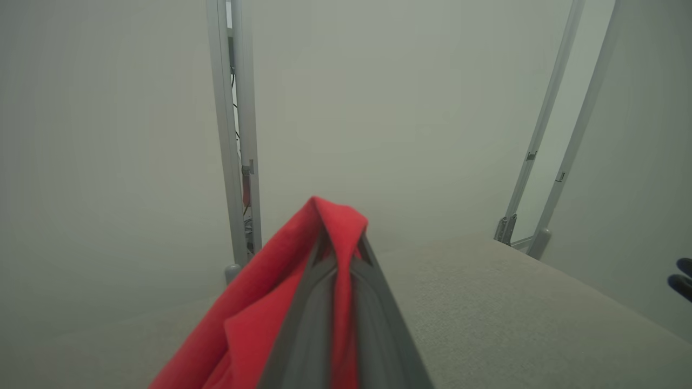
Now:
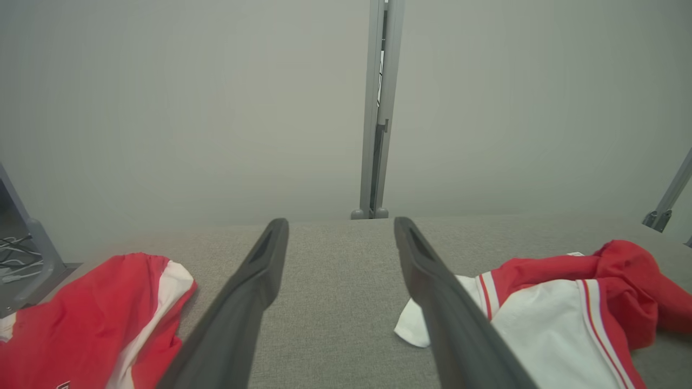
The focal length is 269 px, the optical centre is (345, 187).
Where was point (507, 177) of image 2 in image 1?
[386, 206]
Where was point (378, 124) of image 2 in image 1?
[243, 166]
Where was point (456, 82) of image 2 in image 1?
[324, 118]
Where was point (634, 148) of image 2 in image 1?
[483, 167]
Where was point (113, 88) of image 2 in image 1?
out of view
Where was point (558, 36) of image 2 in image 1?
[413, 73]
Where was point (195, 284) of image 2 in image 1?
out of view
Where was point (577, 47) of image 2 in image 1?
[430, 84]
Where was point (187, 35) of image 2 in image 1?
out of view
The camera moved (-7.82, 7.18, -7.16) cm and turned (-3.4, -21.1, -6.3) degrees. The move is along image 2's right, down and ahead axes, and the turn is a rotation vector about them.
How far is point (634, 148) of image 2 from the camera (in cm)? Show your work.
Same point in image 1: (483, 167)
Lens distortion: too large to triangulate
Depth ~ 76.7 cm
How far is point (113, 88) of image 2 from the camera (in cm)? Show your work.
Same point in image 1: out of view, so can't triangulate
Depth ~ 60.4 cm
